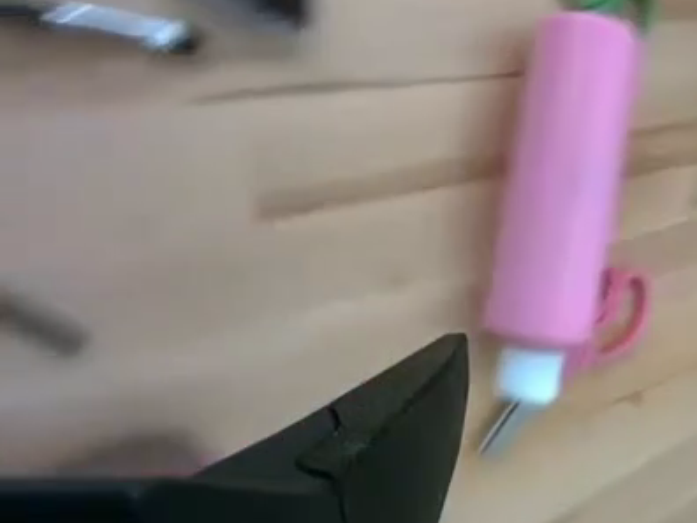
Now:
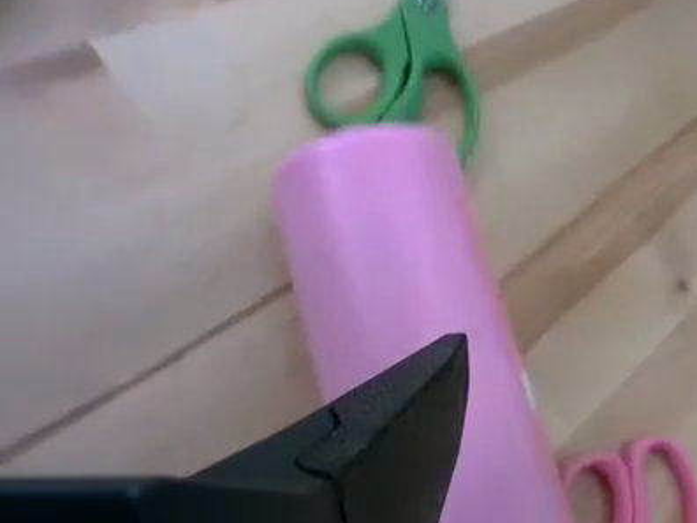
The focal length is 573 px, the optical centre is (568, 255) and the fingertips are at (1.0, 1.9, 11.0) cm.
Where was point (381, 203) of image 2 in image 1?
[598, 65]
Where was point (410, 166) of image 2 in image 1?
[617, 52]
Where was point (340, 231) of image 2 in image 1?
[568, 70]
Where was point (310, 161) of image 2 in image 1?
[568, 23]
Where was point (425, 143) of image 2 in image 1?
[629, 42]
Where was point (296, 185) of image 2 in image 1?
[556, 31]
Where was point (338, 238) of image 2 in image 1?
[564, 73]
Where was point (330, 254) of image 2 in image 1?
[554, 80]
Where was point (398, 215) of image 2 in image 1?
[603, 77]
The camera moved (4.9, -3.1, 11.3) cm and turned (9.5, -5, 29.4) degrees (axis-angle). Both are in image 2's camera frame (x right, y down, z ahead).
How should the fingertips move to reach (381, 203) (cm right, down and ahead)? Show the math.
Same point in image 1: (598, 65)
Lens distortion: small
With the camera's turn undone = (598, 65) rotated by (-9.5, 5, -29.4) degrees = (574, 159)
Shift in x = 574 - 381 = 193 px
Pixels from centre = 574 - 568 = 6 px
Depth = (focal length * move right - pixels from centre * move ahead) / shift = (573 * 4.9 - 6 * 11.3) / 193 = (2807.7 - 67.8) / 193 = 2739.9 / 193 = 14.2 cm
Right of the camera = (x - centre x) * depth / focal length = (381 - 568) * 14.2 / 573 = -4.6 cm
Down from the camera = (y - centre y) * depth / focal length = (203 - 255) * 14.2 / 573 = -1.3 cm
Offset = (right, down, depth) - fingertips = (-4.6, -1.3, 14.2) - (1.0, 1.9, 11.0) = (-5.6, -3.2, 3.2) cm
Is that point where the fingertips would close? no
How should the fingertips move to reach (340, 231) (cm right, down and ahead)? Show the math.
Same point in image 1: (568, 70)
Lens distortion: small
With the camera's turn undone = (568, 70) rotated by (-9.5, 5, -29.4) degrees = (551, 177)
Shift in x = 551 - 340 = 211 px
Pixels from centre = 551 - 568 = -17 px
Depth = (focal length * move right - pixels from centre * move ahead) / shift = (573 * 4.9 - (-17) * 11.3) / 211 = (2807.7 - (-192.1)) / 211 = 2999.8 / 211 = 14.2 cm
Right of the camera = (x - centre x) * depth / focal length = (340 - 568) * 14.2 / 573 = -5.7 cm
Down from the camera = (y - centre y) * depth / focal length = (231 - 255) * 14.2 / 573 = -0.6 cm
Offset = (right, down, depth) - fingertips = (-5.7, -0.6, 14.2) - (1.0, 1.9, 11.0) = (-6.7, -2.5, 3.2) cm
Is that point where the fingertips would close? no
